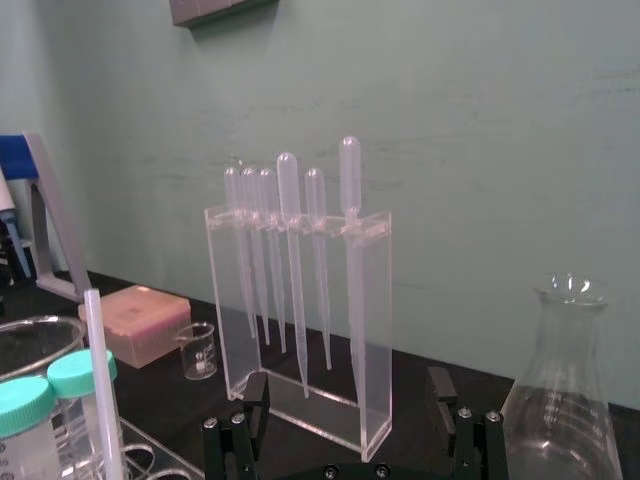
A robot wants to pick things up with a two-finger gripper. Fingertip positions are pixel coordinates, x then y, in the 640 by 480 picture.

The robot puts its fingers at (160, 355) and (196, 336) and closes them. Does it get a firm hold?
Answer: No

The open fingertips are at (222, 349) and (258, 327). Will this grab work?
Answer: No

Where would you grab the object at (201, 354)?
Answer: [[169, 361], [227, 347]]

